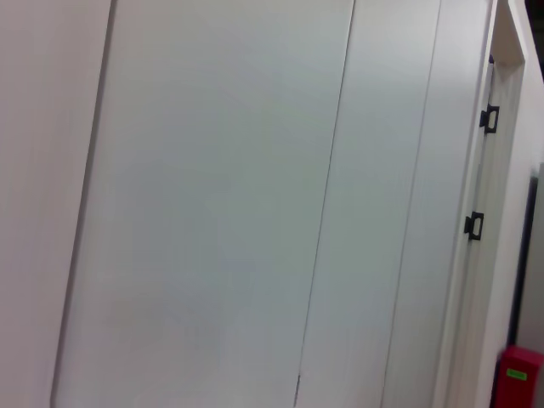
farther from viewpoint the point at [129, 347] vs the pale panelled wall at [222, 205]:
The pale panelled wall at [222, 205]
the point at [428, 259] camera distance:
1.184 m
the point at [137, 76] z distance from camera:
0.410 m
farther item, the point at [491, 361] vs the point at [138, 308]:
The point at [491, 361]
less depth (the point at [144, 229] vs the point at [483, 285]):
The point at [144, 229]
